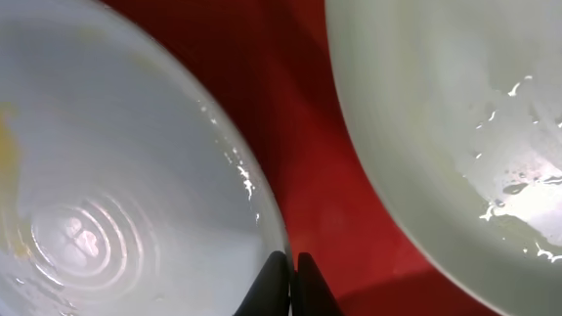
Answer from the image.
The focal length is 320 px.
How far forward, along the gripper's axis, is the wet white plate @ (132, 232) from the tips of the jaws? Roughly is fine. Write numbers in words.
One inch.
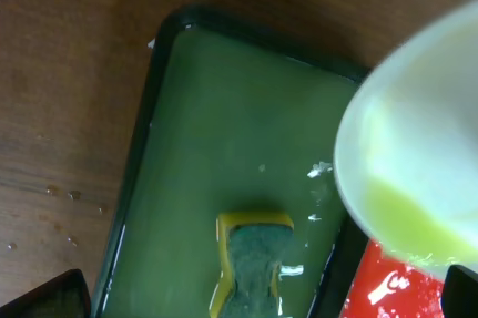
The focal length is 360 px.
How far forward, along the gripper's axis, is the sponge @ (253, 232) from the tips of the jaws? Roughly is fine. Write numbers in words.
Six inches.
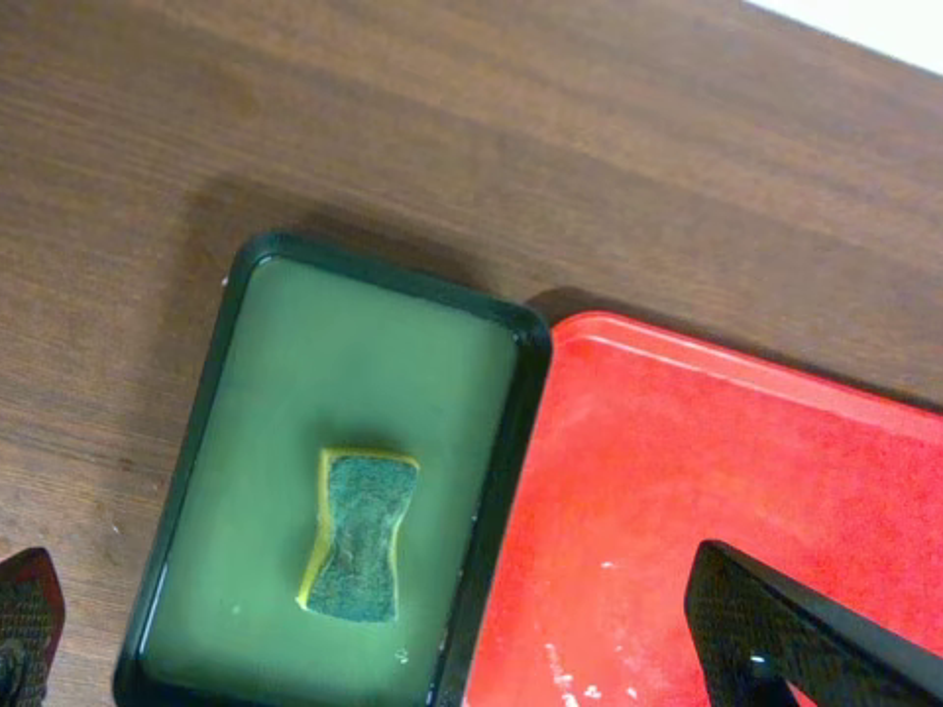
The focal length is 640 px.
How far forward, along the gripper's axis, is the sponge @ (348, 590) from the tips of the jaws? Roughly is fine. Write numbers in words.
Seven inches.
